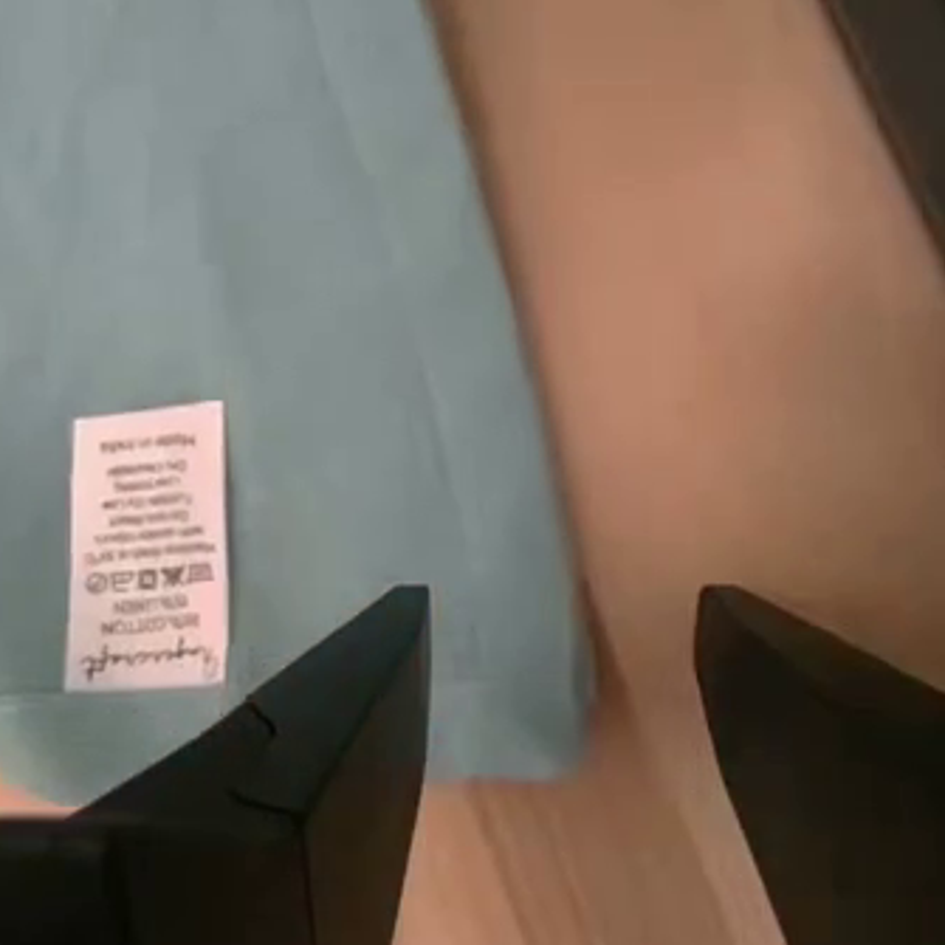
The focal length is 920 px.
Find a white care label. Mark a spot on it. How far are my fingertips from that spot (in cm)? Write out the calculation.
Where the fingertips would meet: at (564, 615), depth ≈ 10.9 cm
White care label: at (148, 472), depth ≈ 14.5 cm
Ahead = object depth − fingertip depth = 14.5 − 10.9 = 3.6 cm
Right of the fingertips ≈ -6.3 cm
Down from the fingertips ≈ -1.7 cm
Distance = √(ahead² + right² + down²) = √(3.6² + (-6.3)² + (-1.7)²) = 7.5 cm
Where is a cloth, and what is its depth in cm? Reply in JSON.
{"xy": [4, 190], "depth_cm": 15.7}
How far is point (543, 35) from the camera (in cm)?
11.5
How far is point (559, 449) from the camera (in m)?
0.117
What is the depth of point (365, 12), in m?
0.126
